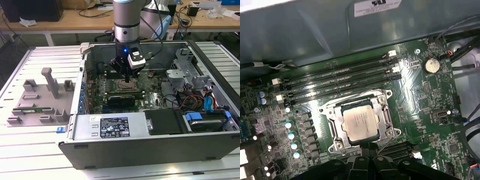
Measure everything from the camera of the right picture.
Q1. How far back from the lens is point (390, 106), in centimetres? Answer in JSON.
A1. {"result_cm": 20.6}

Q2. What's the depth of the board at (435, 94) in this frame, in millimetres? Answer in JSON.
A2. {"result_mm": 209}

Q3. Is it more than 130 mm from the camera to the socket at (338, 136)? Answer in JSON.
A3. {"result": true}

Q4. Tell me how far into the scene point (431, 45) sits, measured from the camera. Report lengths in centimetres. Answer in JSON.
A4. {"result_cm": 20.6}

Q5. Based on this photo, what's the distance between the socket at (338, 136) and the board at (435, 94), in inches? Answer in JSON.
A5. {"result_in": 5.8}

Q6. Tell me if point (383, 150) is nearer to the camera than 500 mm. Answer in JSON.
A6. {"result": true}

